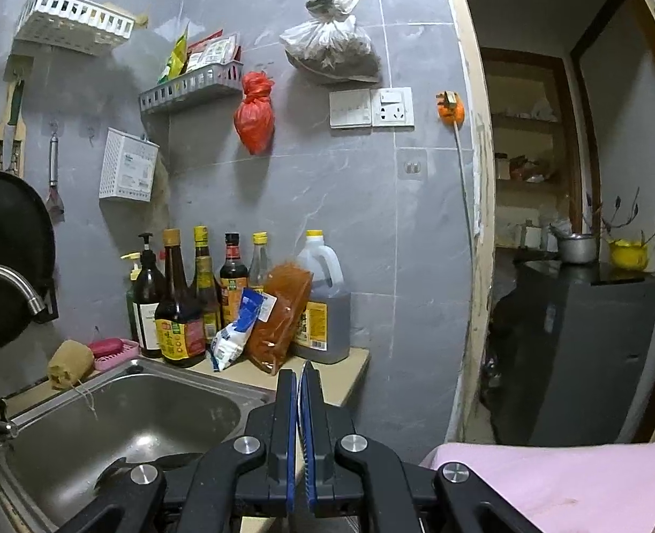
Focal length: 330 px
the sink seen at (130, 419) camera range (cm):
50.8
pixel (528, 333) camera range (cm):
113.1
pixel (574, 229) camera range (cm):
147.7
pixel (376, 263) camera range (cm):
66.1
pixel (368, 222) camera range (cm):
65.5
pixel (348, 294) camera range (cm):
62.8
